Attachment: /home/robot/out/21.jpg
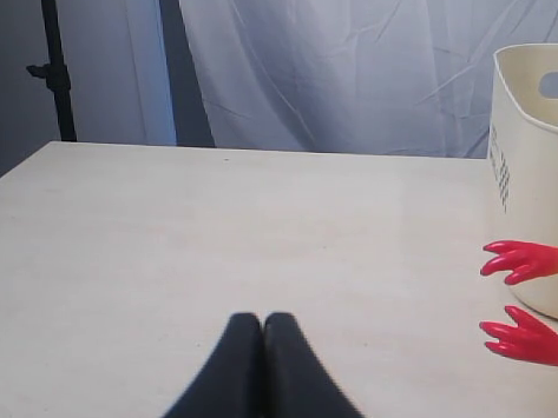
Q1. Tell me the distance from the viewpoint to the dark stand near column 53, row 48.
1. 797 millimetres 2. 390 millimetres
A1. 1

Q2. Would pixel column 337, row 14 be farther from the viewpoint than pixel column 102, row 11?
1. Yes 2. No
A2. 2

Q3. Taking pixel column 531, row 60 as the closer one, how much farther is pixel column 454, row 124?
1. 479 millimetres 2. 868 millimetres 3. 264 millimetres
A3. 3

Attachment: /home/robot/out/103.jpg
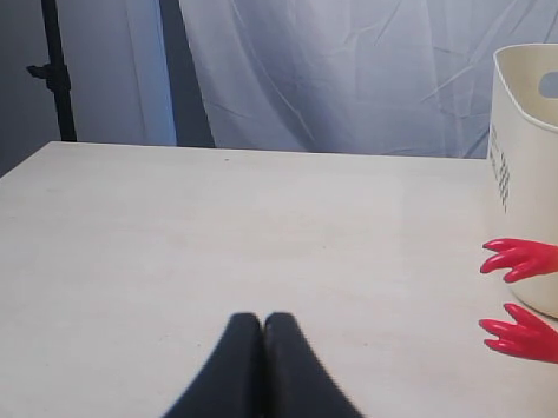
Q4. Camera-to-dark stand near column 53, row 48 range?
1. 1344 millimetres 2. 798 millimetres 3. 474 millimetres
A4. 2

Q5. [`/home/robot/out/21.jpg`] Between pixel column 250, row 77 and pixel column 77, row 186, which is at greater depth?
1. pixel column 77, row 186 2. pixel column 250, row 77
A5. 2

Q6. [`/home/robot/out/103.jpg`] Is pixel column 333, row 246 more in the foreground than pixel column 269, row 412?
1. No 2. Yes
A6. 1

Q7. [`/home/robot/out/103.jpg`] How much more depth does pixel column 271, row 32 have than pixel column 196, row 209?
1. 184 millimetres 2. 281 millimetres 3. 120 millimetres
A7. 2

